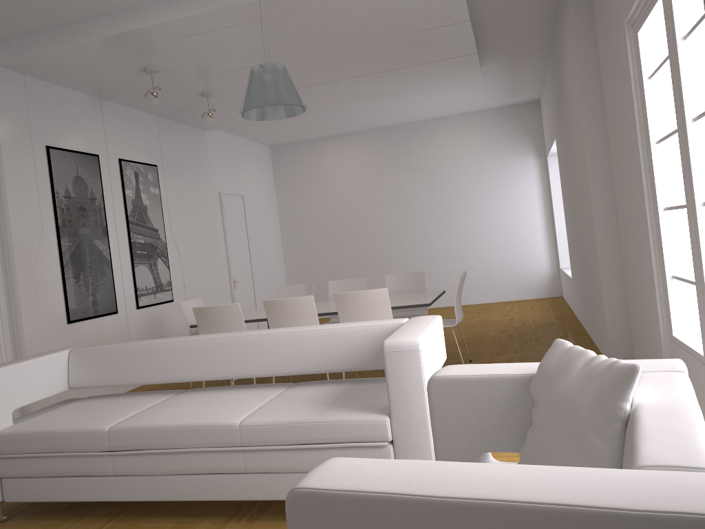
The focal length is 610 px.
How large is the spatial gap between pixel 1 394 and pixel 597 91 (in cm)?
495

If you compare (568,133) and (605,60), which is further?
(568,133)

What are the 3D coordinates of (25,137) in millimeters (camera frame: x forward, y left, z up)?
(5791, 3106, 1084)

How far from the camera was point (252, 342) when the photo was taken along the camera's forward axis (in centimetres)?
363

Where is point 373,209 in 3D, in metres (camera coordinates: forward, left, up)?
(11.68, -0.40, 0.82)

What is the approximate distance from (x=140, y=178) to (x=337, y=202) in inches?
195

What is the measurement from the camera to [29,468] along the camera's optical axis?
330cm

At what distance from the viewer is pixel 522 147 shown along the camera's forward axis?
1093 centimetres

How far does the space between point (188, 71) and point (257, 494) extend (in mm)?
4756

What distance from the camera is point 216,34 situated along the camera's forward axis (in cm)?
545

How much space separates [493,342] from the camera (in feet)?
23.4

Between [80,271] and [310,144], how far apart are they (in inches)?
253

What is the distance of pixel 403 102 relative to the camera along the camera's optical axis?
32.0 feet

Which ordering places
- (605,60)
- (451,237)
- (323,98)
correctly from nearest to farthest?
(605,60) < (323,98) < (451,237)

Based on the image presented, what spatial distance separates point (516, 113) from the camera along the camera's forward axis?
1094cm

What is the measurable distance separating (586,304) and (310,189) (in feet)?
21.4

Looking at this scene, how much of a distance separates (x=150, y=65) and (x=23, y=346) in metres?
2.91

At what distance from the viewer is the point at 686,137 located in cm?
294

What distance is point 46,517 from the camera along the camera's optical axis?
340 centimetres

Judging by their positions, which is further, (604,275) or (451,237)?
(451,237)

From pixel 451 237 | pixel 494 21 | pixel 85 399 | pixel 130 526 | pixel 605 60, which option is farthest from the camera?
pixel 451 237

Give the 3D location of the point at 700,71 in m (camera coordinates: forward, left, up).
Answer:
(2.76, -1.58, 0.81)

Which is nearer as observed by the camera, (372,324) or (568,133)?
(372,324)
